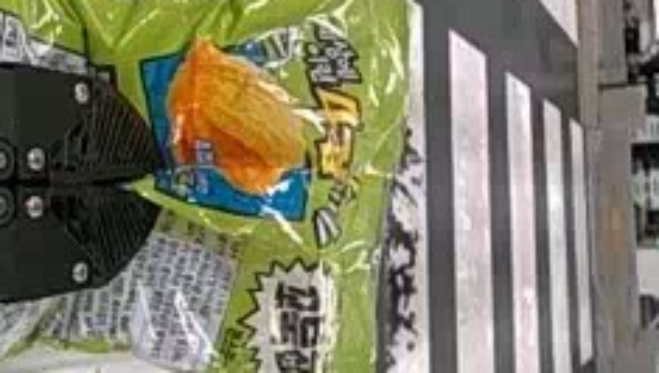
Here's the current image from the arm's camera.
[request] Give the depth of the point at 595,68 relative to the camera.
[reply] 601 cm
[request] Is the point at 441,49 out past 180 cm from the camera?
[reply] yes
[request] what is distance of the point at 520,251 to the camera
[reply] 399 cm
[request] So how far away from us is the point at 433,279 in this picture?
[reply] 286 cm
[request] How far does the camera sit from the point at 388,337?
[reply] 248 cm
